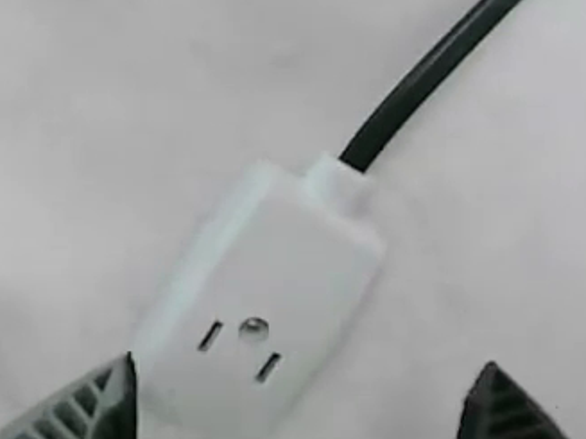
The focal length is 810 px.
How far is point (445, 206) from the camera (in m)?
0.152
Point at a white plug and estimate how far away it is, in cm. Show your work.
Position in the image: (264, 294)
Edges: (189, 251), (340, 342)
Size in pixels = √((340 - 189)² + (342 - 251)²) = 176 px
True size ≈ 3.2 cm
Distance from the camera = focal length · true size / size in pixels = 810 · 3.2 / 176 = 14.7 cm
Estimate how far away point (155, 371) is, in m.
0.155
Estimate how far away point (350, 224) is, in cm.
14.4
